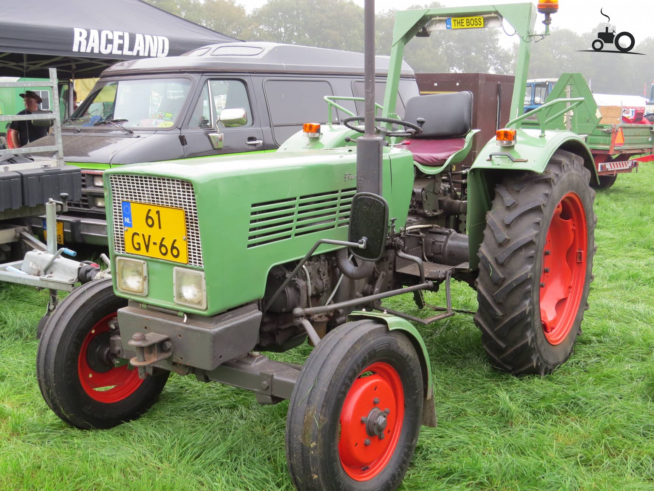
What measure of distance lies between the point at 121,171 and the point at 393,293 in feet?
4.70

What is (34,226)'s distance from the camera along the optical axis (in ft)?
16.7

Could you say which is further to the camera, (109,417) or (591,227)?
(591,227)

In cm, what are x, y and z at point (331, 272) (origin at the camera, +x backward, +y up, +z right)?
(-307, -13, 2)

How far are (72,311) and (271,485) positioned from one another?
1.21 m

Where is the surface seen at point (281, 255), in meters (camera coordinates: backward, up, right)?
(-2.70, -0.04, -0.19)

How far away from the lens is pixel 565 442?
9.53ft

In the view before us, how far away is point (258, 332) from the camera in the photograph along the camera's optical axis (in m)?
2.65

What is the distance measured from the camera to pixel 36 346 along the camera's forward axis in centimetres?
414

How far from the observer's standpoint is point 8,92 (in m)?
12.2

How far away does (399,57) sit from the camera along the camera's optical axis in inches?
166

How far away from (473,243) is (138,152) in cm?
350

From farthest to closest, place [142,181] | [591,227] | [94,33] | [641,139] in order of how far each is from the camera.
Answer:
[641,139], [94,33], [591,227], [142,181]

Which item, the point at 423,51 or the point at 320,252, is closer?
the point at 320,252

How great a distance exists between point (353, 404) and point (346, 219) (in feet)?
3.22

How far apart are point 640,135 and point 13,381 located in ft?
35.3

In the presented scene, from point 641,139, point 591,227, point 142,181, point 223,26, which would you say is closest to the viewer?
point 142,181

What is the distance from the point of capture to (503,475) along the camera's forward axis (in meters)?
2.64

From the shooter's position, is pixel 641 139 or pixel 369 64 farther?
pixel 641 139

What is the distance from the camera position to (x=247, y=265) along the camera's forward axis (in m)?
2.52

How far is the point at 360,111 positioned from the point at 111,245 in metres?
6.17

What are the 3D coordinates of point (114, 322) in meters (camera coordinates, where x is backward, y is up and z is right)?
(-3.02, -0.37, -1.01)

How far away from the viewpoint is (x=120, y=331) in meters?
2.68
